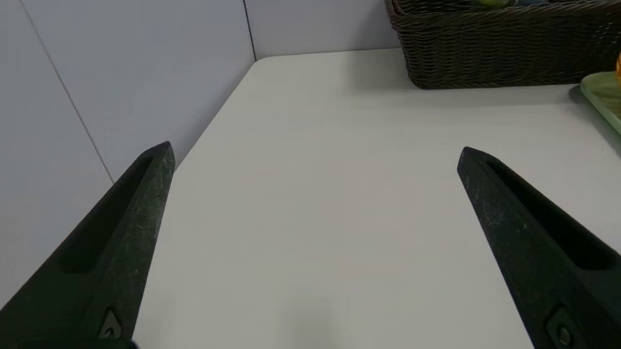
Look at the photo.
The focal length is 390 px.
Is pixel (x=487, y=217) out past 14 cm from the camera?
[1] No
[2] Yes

[1]

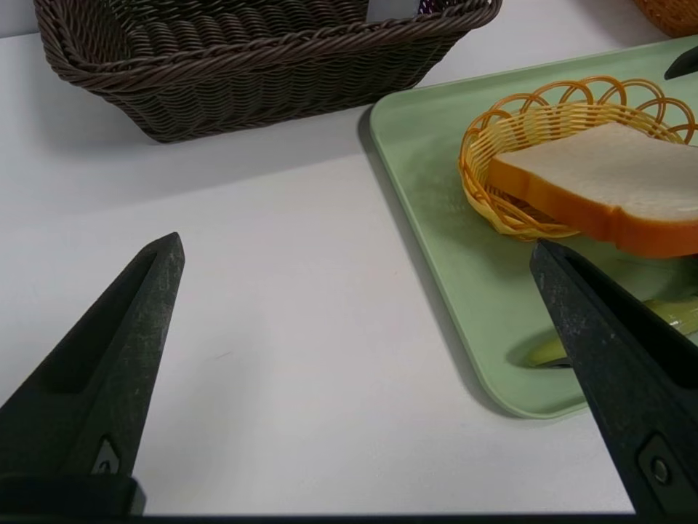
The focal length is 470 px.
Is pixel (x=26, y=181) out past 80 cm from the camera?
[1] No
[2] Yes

[1]

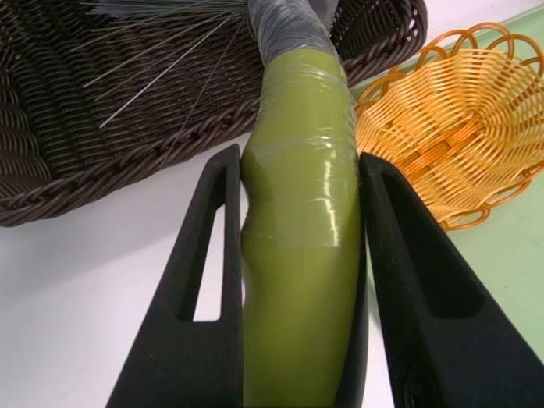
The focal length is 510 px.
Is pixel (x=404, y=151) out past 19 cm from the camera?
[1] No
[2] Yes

[2]

